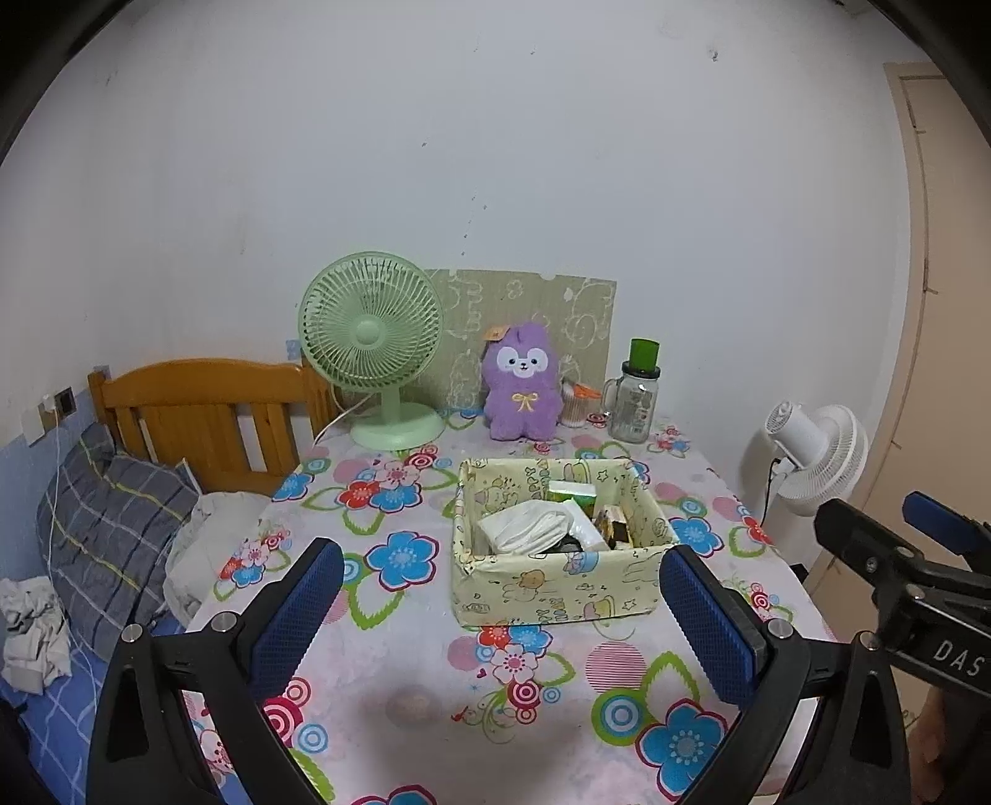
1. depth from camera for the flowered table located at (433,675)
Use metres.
Around 0.280 m.
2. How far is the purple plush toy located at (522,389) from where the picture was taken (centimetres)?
It's roughly 66.0 cm from the lens.
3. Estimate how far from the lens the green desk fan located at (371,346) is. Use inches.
Its depth is about 20.0 in.
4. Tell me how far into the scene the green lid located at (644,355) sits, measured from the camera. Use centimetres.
Its depth is about 62.8 cm.
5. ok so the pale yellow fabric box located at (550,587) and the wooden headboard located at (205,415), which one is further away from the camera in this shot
Probably the wooden headboard.
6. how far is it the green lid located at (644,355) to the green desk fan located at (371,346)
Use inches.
Somewhere around 17.8 in.
